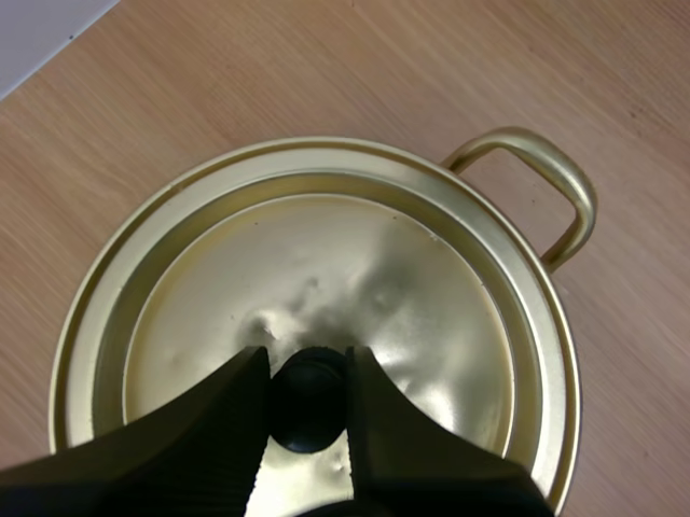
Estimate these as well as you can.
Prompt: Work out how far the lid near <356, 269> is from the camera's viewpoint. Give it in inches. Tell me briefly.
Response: The lid near <356, 269> is at a depth of 5.7 in.

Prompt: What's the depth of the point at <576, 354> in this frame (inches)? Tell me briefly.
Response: Measured from the camera, the point at <576, 354> is 5.6 in away.

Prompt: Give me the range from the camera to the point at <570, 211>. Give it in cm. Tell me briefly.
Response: From the lens, the point at <570, 211> is about 22.6 cm away.

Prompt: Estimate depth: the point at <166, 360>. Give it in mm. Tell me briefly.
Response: The point at <166, 360> sits 143 mm from the camera.

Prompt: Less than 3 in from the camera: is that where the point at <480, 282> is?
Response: No.

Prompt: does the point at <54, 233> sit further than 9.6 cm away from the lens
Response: Yes.

